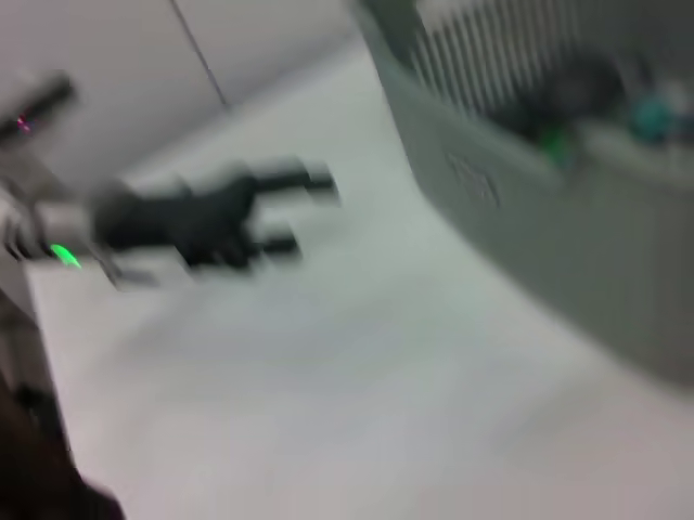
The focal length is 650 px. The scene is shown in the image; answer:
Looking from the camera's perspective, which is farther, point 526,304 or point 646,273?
point 526,304

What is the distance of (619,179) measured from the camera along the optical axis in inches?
11.44

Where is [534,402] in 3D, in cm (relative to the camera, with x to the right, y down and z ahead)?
(11.4, 8.9, 41.9)

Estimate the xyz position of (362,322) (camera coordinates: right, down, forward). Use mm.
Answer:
(7, 47, 515)

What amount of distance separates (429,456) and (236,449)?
14.1 centimetres

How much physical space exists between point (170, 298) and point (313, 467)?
0.818 feet

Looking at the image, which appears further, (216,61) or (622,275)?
(216,61)

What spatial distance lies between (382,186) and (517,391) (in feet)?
0.889

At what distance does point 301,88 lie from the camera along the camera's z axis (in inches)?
33.12

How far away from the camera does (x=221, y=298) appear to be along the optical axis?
59.0 centimetres

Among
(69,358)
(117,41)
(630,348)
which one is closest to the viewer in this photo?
(630,348)

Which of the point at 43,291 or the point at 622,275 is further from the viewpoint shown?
the point at 43,291

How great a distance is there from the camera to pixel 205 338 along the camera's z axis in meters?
0.559

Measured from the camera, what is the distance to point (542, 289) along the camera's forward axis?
43.9 cm

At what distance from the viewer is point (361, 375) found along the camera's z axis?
47.8 centimetres

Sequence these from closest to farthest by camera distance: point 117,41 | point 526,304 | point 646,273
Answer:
point 646,273 → point 526,304 → point 117,41

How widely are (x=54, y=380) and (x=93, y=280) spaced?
0.126 meters

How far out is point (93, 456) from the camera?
50.5 centimetres

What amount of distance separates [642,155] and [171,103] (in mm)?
710

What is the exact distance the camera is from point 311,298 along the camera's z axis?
553 millimetres

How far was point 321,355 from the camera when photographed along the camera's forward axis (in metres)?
0.504

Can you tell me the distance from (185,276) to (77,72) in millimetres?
341

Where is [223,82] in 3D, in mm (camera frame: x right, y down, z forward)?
(-171, -237, 868)
